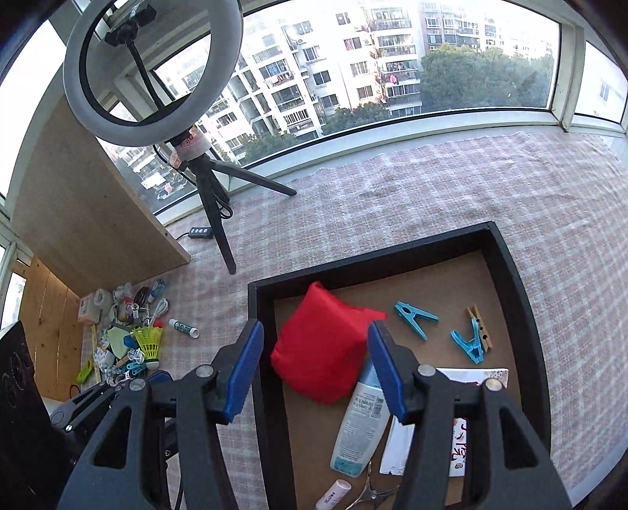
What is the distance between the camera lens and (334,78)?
0.320 meters

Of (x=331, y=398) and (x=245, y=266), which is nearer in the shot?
(x=331, y=398)

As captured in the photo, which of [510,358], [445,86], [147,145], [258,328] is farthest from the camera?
[445,86]

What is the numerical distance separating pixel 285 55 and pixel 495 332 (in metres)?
0.492

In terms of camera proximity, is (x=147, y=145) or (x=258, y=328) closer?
(x=258, y=328)

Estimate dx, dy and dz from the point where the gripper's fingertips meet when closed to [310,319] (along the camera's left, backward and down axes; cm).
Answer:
(0.6, -13.0, 2.7)

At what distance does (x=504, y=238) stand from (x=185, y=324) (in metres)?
0.510

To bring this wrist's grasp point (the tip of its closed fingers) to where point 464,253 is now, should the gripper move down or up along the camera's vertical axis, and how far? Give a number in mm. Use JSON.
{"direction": "up", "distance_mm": 47}

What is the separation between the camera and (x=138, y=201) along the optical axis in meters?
0.312

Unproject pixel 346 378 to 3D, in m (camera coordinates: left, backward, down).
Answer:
(-0.032, -0.226, 0.121)

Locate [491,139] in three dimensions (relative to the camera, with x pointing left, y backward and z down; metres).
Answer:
(-0.355, -0.340, -0.245)

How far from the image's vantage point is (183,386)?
0.064 metres

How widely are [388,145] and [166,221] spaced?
51.8 centimetres

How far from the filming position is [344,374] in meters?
0.227

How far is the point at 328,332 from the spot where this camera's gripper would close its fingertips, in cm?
11.9

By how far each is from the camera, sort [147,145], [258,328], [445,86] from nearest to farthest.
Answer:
[258,328]
[147,145]
[445,86]

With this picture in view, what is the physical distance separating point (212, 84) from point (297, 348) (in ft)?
0.979

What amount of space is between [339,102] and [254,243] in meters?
0.292

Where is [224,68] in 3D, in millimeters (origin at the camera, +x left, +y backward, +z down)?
(90, -171, -192)

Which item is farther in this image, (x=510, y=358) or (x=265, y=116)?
(x=265, y=116)

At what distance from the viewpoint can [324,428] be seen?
233 mm

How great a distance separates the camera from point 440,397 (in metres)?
0.061

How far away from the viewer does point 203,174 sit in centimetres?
28.7

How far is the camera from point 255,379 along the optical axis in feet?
0.789

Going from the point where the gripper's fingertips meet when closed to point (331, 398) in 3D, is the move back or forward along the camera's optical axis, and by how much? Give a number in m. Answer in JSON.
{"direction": "forward", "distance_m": 0.094}

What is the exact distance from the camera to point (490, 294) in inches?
9.46

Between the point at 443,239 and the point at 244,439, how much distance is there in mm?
359
